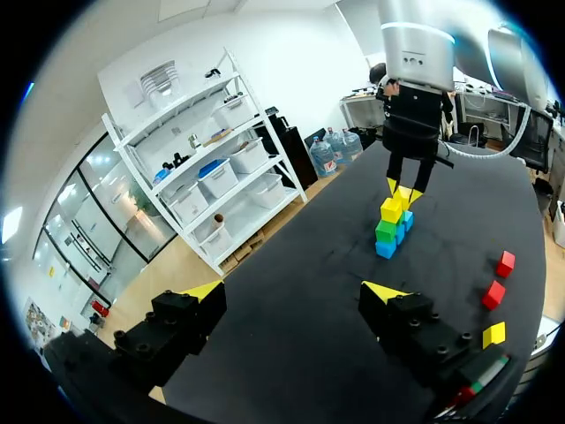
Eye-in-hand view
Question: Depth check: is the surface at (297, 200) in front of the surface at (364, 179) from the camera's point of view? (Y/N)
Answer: N

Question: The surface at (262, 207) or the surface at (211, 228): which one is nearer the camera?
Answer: The surface at (211, 228) sits closer.

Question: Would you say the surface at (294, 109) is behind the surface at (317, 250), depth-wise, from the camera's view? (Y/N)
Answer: Y

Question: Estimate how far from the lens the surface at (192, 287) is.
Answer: I'd estimate 157cm.

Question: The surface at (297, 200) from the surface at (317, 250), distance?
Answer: About 158cm apart.

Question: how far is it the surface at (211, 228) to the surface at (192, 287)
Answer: Close to 68cm.

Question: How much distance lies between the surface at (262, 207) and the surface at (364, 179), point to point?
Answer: About 141cm apart.

